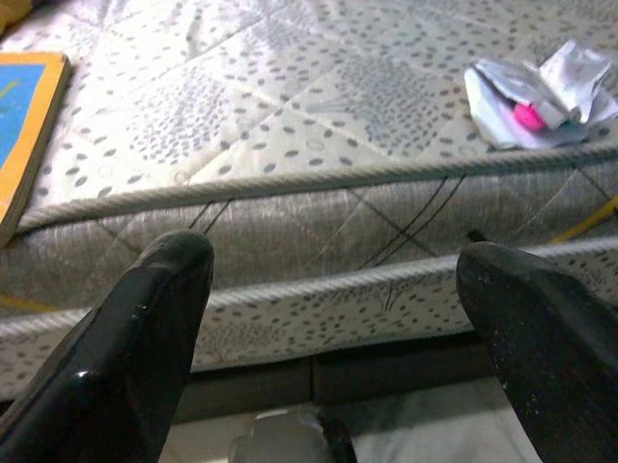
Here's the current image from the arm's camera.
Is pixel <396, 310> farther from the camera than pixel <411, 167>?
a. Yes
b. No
a

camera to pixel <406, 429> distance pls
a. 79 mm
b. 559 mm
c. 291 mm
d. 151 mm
b

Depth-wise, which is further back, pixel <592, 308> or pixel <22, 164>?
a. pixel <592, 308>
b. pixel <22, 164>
b

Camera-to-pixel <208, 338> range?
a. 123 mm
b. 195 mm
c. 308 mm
c

